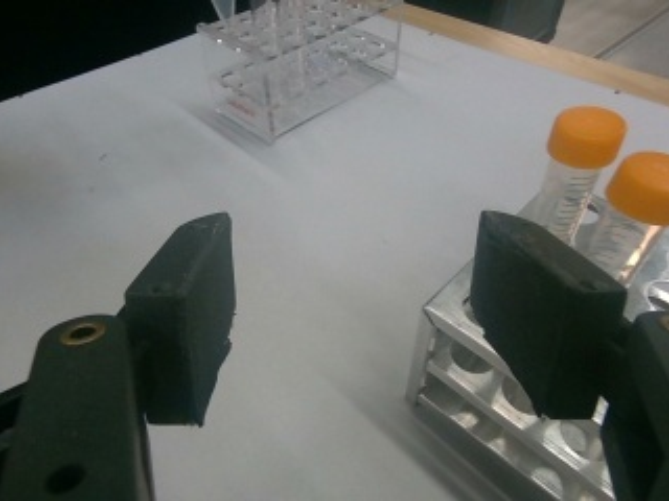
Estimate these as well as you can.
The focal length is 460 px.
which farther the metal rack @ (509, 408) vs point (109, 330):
metal rack @ (509, 408)
